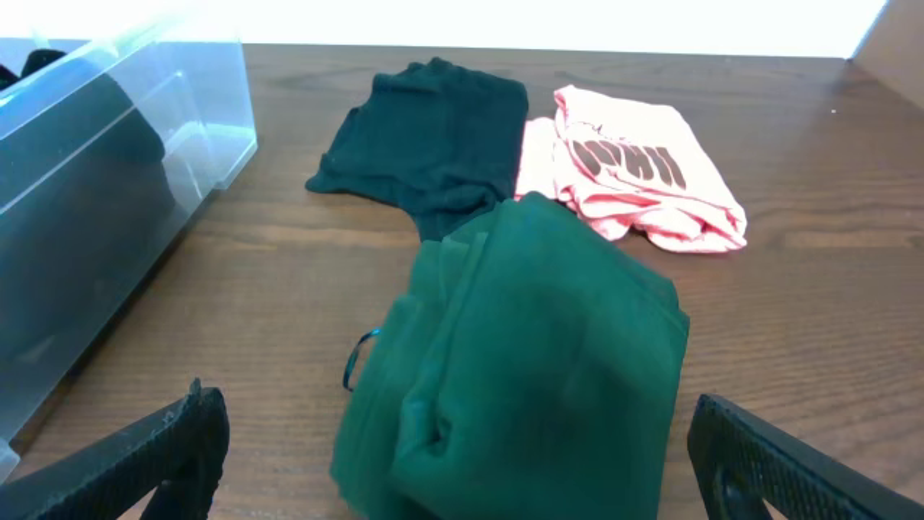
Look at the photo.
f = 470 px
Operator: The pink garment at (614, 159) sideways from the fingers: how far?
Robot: 10.6 centimetres to the right
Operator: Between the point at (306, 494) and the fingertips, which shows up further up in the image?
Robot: the fingertips
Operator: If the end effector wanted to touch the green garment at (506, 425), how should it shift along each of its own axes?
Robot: 1.7 centimetres to the right, 5.4 centimetres down and 5.7 centimetres forward
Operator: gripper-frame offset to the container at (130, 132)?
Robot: 17.5 centimetres to the left, 3.0 centimetres up and 17.9 centimetres forward
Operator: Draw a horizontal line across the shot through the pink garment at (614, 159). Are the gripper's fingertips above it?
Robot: no
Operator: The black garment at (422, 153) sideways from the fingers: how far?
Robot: 3.0 centimetres to the left
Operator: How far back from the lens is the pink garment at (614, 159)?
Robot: about 32.3 centimetres
